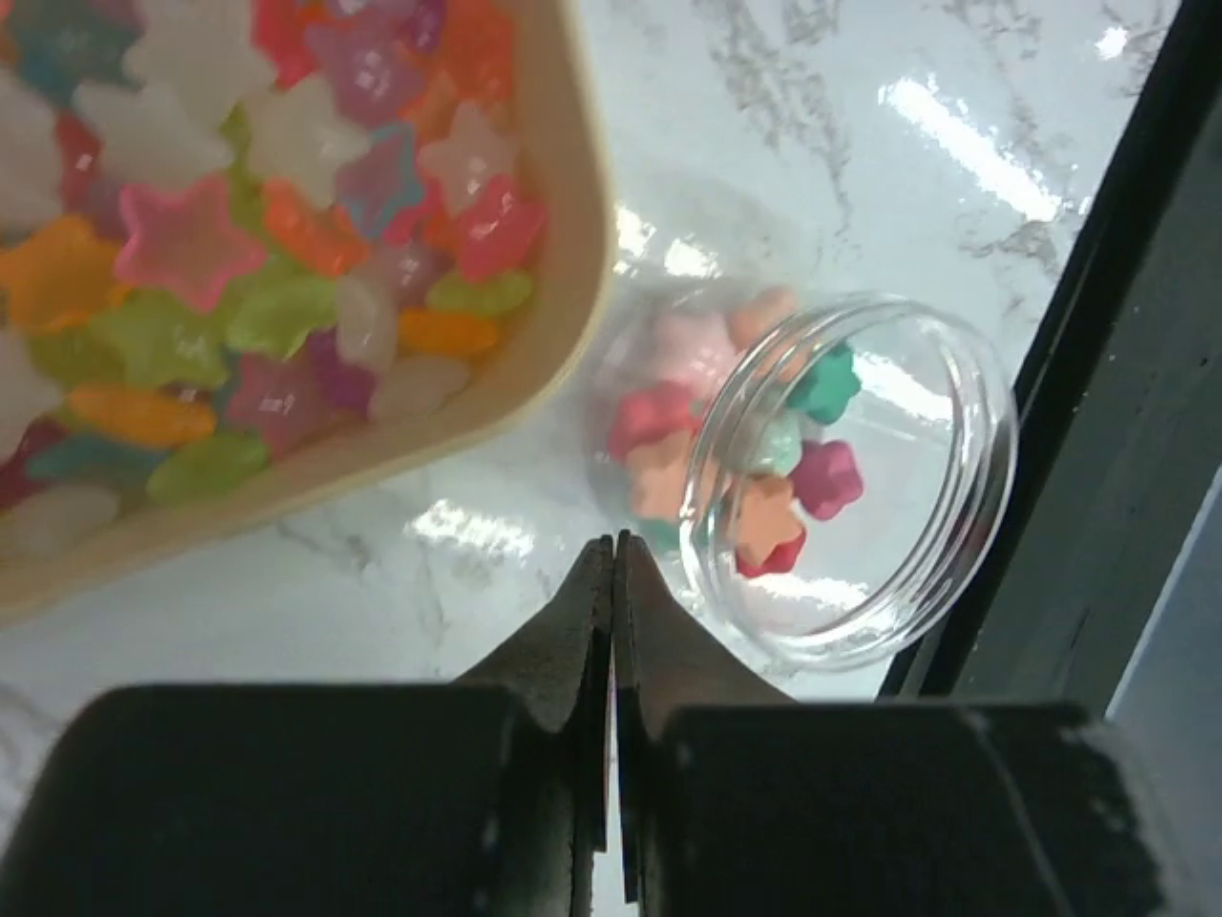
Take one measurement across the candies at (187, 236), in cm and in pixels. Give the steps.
Real size ≈ 1.9 cm
Opposite edges: (181, 192), (197, 309)
Size in the image = √((197 − 181)² + (309 − 192)²) = 118 px
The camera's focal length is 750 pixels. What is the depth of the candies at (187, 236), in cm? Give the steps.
Distance = focal length × real size / size in the image = 750 × 1.9 / 118 = 12.1 cm
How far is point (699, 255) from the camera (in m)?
0.20
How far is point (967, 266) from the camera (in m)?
0.24
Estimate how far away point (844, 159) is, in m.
0.21
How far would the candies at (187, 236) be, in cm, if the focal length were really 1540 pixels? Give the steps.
Distance = focal length × real size / size in the image = 1540 × 1.9 / 118 = 24.8 cm
